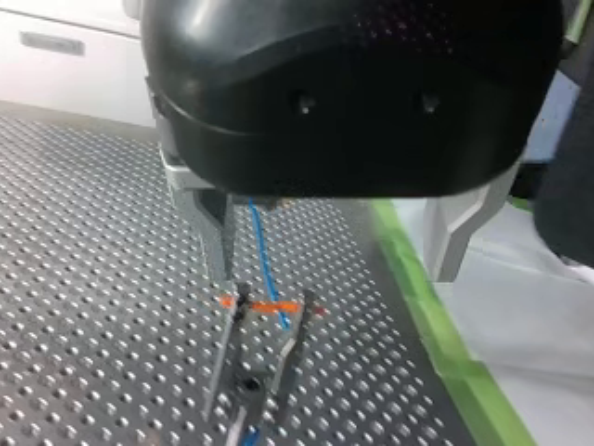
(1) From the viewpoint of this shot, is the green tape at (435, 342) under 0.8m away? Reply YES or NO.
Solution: YES
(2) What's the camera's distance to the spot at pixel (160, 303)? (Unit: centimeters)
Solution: ~45.5cm
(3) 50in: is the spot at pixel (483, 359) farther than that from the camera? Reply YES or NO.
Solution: NO
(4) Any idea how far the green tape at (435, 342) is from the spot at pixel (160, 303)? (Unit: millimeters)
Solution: ~241mm
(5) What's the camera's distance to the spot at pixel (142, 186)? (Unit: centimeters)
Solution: ~63.6cm
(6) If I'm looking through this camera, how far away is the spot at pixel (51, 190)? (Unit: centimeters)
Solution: ~58.0cm
